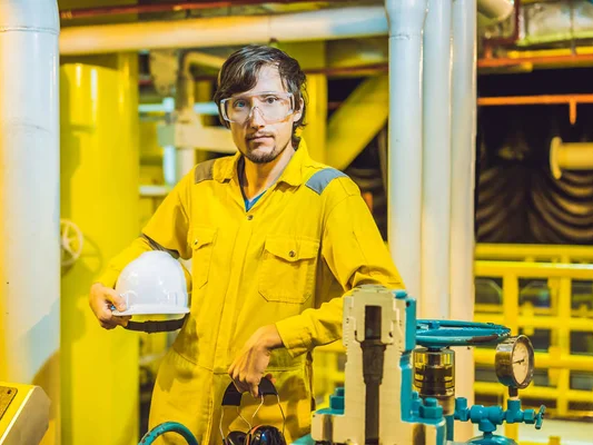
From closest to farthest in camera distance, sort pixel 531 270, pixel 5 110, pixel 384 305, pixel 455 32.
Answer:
1. pixel 384 305
2. pixel 5 110
3. pixel 455 32
4. pixel 531 270

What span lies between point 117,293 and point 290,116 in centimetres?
67

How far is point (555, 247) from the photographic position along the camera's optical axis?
20.5 feet

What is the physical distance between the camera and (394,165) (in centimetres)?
344

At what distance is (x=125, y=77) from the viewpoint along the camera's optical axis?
170 inches

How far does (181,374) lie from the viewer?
7.89ft

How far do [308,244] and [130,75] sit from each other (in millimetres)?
2375

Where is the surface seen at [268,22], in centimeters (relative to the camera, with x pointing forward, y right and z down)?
(393, -12, -90)

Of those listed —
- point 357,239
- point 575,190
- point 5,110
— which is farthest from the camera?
point 575,190

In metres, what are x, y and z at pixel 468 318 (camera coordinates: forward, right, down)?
(3.82, 0.75, 0.42)

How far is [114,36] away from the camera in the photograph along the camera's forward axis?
407cm

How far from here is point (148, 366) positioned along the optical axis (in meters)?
5.99

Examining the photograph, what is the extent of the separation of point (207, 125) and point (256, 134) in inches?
196

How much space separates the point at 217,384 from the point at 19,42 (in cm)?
153

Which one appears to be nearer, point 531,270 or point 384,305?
point 384,305

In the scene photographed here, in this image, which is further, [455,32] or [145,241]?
[455,32]

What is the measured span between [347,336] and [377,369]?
0.27ft

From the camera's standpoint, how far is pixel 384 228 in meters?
9.38

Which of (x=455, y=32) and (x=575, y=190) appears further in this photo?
(x=575, y=190)

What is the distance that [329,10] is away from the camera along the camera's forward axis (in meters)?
3.83

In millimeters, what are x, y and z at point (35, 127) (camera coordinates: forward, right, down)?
(3142, -935, -340)

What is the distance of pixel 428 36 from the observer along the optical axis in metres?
3.55

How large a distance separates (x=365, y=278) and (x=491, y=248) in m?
4.16
